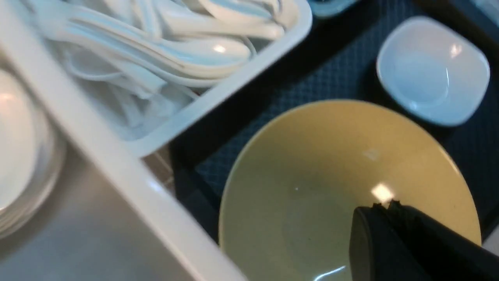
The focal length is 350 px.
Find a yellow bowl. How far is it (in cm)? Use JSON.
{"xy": [331, 164], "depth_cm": 36.2}
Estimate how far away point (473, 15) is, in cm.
44.6
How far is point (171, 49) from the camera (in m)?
0.332
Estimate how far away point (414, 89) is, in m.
0.425
